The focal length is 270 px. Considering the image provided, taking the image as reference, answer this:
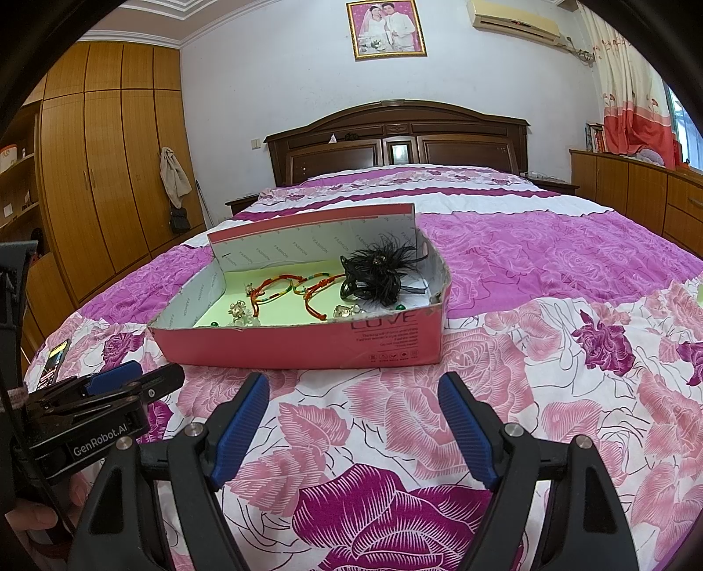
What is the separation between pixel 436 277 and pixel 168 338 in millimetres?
262

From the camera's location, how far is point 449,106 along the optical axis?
1.480 meters

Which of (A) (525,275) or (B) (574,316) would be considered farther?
(A) (525,275)

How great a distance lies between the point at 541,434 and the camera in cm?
11.6

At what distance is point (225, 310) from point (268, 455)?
0.216 m

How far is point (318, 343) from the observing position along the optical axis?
18.7 cm

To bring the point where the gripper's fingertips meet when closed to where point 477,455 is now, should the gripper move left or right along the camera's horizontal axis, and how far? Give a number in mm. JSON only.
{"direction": "right", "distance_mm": 38}

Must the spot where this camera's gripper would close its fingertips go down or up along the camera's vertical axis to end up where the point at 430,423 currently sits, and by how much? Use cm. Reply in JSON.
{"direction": "down", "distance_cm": 3.2}

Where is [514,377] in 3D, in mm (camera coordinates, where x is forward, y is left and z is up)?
(158, -112, -50)

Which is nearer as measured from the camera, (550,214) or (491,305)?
(491,305)

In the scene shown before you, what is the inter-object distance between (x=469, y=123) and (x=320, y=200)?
1.424 m

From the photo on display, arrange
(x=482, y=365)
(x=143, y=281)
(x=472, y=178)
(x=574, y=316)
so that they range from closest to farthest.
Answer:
(x=482, y=365) < (x=574, y=316) < (x=143, y=281) < (x=472, y=178)

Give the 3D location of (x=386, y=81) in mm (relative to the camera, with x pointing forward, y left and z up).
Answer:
(1477, -255, 1664)

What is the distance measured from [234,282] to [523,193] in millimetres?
1019

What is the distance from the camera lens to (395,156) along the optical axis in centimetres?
169.2

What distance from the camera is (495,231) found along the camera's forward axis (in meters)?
0.390

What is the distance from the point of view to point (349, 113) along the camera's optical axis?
1635 mm

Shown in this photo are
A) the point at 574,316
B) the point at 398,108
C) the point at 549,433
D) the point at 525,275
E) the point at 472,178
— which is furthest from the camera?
the point at 398,108

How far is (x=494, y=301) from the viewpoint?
9.32 inches

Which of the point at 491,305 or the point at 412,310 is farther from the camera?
the point at 491,305

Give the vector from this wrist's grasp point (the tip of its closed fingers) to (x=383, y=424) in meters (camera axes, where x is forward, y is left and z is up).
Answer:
(0.021, -0.017, -0.035)

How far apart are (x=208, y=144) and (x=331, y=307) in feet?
8.306

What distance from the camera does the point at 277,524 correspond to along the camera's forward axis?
9.4 centimetres

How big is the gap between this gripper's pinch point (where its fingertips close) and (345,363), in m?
0.067

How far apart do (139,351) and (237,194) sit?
2.288 meters

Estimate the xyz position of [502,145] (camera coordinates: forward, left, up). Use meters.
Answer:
(1.491, -1.093, 1.166)

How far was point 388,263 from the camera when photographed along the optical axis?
261mm
